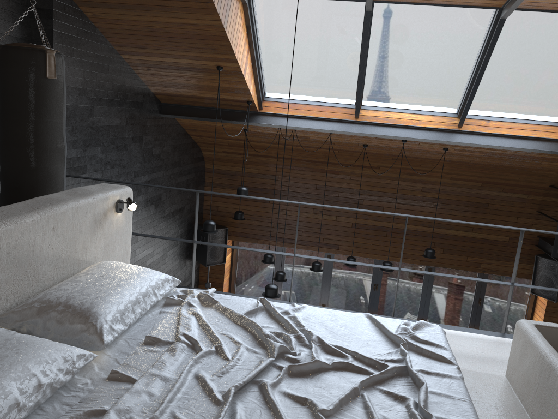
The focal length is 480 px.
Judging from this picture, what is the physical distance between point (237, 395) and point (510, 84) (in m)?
5.33

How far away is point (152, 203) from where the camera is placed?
22.4ft

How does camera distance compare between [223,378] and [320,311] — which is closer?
[223,378]

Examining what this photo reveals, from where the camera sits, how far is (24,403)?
1.50 m

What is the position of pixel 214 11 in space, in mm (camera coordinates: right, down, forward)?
(-572, -1757, 4320)

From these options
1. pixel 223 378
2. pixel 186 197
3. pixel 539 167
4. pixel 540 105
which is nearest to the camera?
pixel 223 378

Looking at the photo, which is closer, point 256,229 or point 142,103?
point 142,103

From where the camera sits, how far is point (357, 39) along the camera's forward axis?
5.53 m

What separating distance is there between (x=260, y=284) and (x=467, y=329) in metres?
6.03

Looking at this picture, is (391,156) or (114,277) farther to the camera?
(391,156)

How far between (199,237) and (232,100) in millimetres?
3261

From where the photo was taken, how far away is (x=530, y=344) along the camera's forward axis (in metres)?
2.65

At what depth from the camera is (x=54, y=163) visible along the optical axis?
3415 millimetres

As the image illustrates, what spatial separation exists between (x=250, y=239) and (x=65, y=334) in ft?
23.6

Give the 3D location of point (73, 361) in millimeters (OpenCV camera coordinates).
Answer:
(-742, 554, 1748)

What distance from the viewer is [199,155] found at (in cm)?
860

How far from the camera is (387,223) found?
8.69 meters

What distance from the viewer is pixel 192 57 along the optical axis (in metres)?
5.24

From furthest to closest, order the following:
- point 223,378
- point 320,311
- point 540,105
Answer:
1. point 540,105
2. point 320,311
3. point 223,378

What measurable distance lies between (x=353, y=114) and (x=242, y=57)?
178 centimetres

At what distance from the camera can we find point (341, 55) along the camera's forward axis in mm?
5779

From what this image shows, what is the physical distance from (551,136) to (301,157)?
3.77m

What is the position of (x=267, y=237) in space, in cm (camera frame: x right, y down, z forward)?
(-21, 55, 911)
